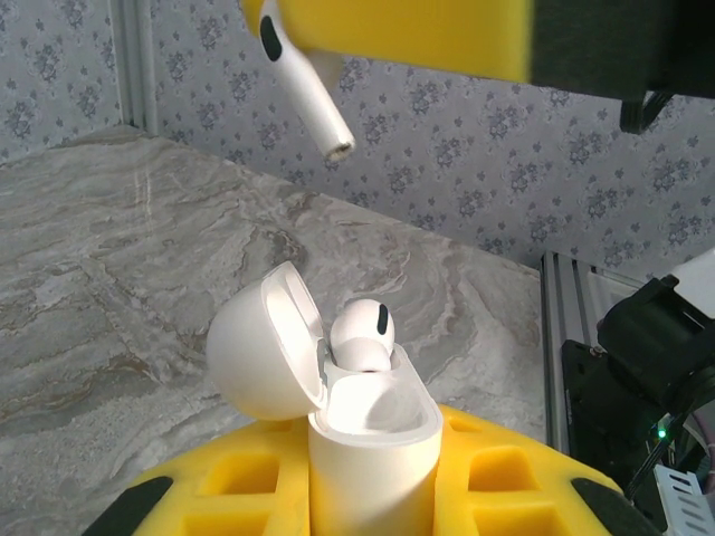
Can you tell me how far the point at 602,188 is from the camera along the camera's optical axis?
24.19 inches

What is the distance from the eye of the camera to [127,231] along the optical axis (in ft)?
1.641

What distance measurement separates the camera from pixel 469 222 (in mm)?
701

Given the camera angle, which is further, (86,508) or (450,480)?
(86,508)

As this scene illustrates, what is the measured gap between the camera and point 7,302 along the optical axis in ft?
1.266

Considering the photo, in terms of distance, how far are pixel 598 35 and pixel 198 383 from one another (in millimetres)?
365

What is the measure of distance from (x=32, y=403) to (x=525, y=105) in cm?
62.6

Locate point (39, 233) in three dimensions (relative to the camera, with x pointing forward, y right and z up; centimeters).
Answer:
(46.5, -34.7, 3.7)

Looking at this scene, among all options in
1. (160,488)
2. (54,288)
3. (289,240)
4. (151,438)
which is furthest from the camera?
(289,240)

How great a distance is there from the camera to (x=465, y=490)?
0.059 metres

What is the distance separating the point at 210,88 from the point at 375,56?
74.6cm

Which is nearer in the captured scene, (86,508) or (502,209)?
(86,508)

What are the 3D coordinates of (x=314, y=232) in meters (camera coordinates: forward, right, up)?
(0.582, -0.064, 0.048)

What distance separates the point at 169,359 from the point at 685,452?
1.601 ft

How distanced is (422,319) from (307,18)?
0.436 m

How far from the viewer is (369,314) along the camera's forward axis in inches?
3.80

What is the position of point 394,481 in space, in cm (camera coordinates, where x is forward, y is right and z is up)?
(6.2, 0.5, -3.0)

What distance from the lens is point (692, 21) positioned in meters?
0.086

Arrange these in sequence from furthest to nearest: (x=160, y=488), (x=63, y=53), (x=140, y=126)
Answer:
1. (x=140, y=126)
2. (x=63, y=53)
3. (x=160, y=488)

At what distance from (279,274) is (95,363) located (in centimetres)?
35.1

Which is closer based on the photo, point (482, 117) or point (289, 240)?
point (289, 240)

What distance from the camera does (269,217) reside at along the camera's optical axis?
1.932 feet

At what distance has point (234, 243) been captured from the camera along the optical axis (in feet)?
1.719
